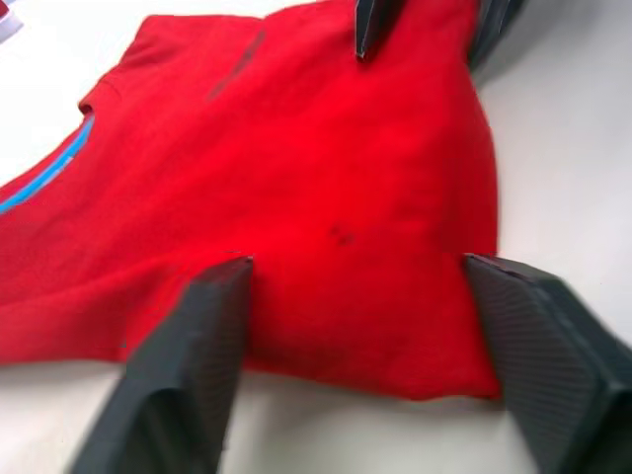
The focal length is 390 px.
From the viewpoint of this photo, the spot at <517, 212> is 11.0 cm away.
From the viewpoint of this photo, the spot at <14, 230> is 16.3 cm away.
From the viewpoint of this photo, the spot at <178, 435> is 6.2 cm away.
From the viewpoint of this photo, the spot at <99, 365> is 11.9 cm away.
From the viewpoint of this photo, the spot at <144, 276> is 12.4 cm away.
